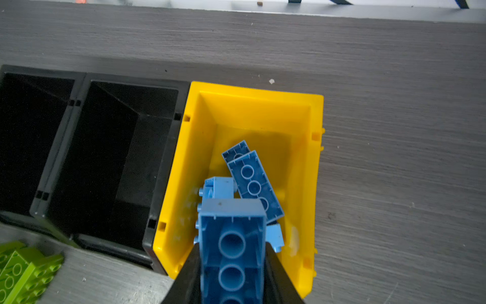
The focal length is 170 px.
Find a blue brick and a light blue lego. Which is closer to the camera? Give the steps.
Blue brick: at (235, 151), depth ≈ 20.0 cm
Light blue lego: at (231, 220), depth ≈ 7.9 cm
Compare the depths: 7.9 < 20.0
Closer: light blue lego
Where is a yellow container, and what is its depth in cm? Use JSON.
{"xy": [228, 114], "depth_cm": 19.3}
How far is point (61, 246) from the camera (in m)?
0.236
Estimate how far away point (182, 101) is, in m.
0.159
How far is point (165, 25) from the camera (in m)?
0.298
